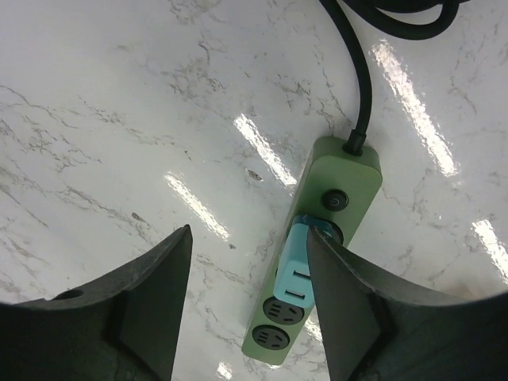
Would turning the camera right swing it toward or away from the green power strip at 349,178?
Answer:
Toward
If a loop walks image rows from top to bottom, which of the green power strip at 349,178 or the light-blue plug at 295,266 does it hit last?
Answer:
The light-blue plug
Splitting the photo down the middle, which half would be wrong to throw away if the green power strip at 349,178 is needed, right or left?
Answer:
Right
